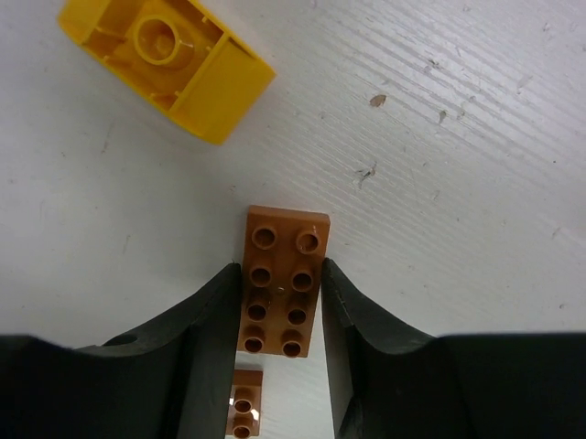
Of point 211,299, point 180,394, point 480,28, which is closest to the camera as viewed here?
point 180,394

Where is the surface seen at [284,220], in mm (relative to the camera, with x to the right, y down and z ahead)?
(-4, 0, 135)

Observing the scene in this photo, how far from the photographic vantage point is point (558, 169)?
0.453ft

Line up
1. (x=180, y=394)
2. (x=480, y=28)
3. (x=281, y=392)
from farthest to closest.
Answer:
(x=281, y=392)
(x=480, y=28)
(x=180, y=394)

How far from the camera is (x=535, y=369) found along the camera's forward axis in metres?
0.03

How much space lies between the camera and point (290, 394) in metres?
0.17

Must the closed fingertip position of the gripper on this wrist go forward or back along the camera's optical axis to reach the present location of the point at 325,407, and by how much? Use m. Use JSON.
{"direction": "forward", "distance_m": 0.029}

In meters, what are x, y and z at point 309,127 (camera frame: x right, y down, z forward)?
(0.006, -0.035, 0.133)

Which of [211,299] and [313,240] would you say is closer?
[211,299]

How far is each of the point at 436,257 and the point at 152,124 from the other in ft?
0.41

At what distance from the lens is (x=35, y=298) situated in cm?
15.6

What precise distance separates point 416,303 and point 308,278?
0.05 meters

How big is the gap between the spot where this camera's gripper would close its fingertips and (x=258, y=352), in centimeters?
3.6

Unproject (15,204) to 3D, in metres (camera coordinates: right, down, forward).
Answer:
(-0.111, -0.007, 0.142)

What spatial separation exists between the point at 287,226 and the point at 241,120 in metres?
0.04

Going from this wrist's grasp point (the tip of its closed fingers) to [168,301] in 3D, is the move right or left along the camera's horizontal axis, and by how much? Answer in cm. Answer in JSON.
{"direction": "left", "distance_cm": 5.0}

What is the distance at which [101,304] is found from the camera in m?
0.16

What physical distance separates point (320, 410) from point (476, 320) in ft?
0.28

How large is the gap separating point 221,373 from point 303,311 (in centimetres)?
4.8

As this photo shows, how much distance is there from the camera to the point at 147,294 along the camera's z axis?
0.16 meters

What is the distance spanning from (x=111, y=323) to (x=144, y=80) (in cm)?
10.9

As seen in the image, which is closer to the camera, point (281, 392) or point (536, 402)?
point (536, 402)

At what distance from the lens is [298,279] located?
0.14 meters

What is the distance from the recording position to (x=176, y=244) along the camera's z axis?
14.8cm

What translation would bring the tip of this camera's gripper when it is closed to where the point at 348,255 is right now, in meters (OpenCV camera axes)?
(0.027, -0.005, 0.001)

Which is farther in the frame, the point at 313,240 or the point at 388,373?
the point at 313,240

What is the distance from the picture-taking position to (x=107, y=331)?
6.38 inches
